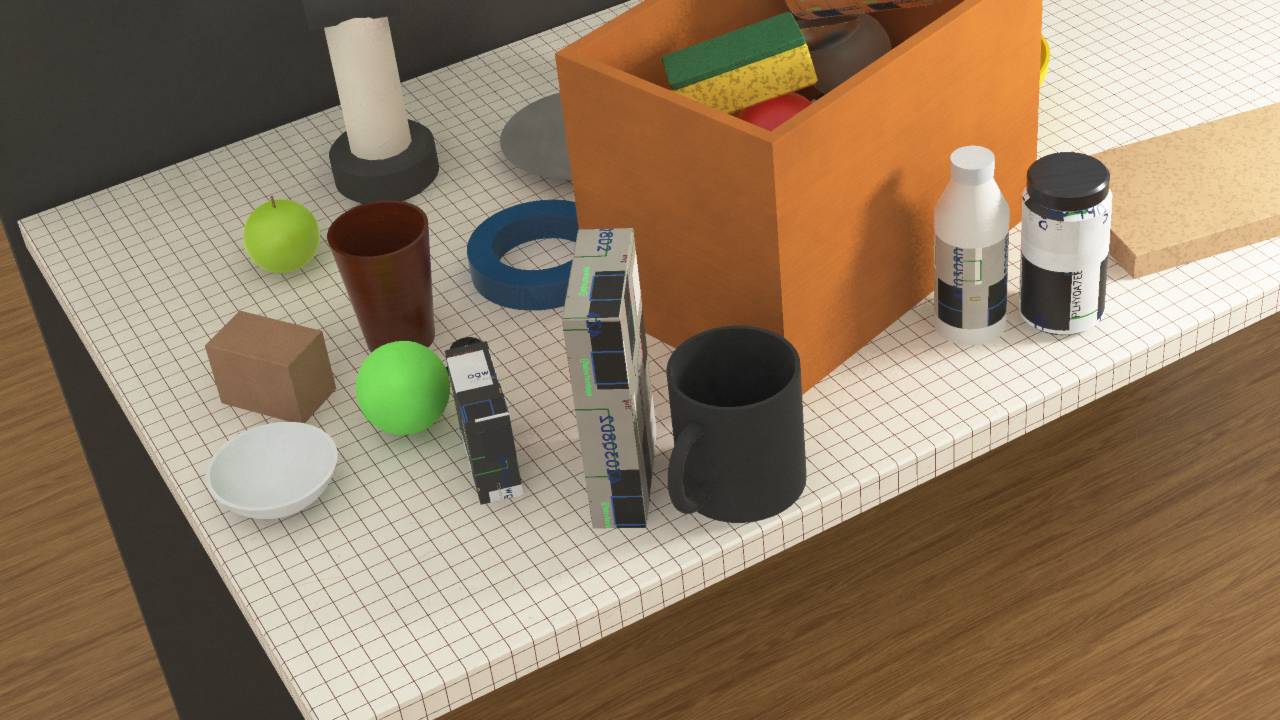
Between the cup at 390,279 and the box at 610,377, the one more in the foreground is the box.
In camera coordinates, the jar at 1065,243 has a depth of 1.37 metres.
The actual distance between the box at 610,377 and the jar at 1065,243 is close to 0.36 metres.
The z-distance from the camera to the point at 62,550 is 2.43 metres.
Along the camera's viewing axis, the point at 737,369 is 1.33 metres out.
